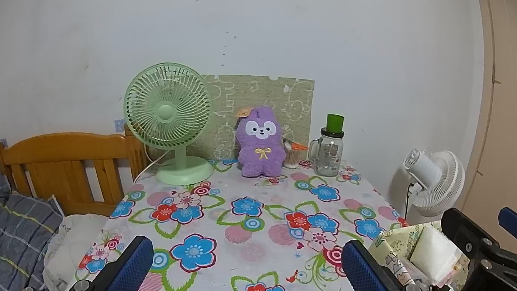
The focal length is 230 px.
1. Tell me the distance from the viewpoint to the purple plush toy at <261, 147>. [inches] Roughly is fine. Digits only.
25
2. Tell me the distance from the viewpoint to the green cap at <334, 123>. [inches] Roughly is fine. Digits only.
24
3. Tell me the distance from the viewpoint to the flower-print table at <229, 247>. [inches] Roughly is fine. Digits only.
16
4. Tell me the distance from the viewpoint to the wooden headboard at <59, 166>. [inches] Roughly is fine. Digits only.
27
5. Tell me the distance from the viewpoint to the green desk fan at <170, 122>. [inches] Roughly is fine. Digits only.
19
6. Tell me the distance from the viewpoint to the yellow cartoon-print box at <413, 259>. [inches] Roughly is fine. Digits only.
11
